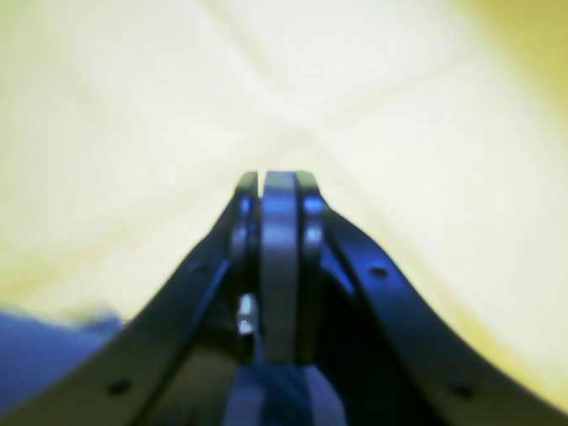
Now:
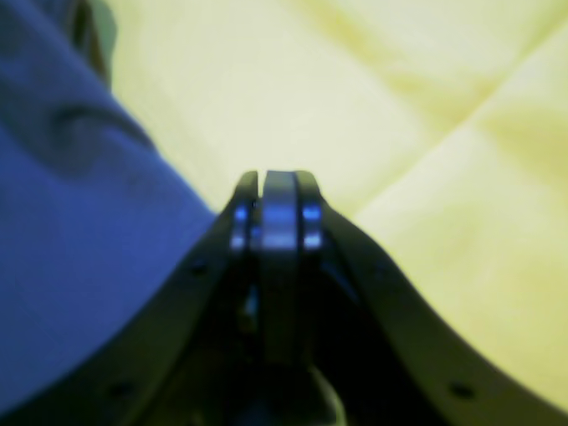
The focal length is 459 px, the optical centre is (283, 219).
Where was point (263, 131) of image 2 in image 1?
hidden
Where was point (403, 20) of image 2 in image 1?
[504, 317]
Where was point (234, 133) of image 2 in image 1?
hidden
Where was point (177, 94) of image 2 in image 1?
hidden
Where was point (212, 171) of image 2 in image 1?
out of view
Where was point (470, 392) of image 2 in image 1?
on the gripper
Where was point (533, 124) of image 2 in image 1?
out of view
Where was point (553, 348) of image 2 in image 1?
out of view
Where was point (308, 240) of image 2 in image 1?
on the gripper
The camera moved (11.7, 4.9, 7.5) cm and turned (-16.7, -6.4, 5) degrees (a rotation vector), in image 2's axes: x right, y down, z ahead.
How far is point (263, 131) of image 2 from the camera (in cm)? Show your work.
Match in image 1: hidden, so can't triangulate
Depth by eye ≈ 17.9 cm
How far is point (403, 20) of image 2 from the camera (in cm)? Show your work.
Match in image 1: (504, 317)
Lens distortion: small
Without the rotation = (504, 317) rotated by (16.7, 6.4, -5) degrees = (570, 161)
Disparity in x = 570 − 403 = 167 px
Pixels from centre = 570 − 283 = 287 px
Depth = (focal length × move right − pixels from centre × move ahead) ÷ disparity = (459 × 11.7 − 287 × 7.5) ÷ 167 = (5370.3 − 2152.5) ÷ 167 = 3217.8 ÷ 167 = 19.3 cm
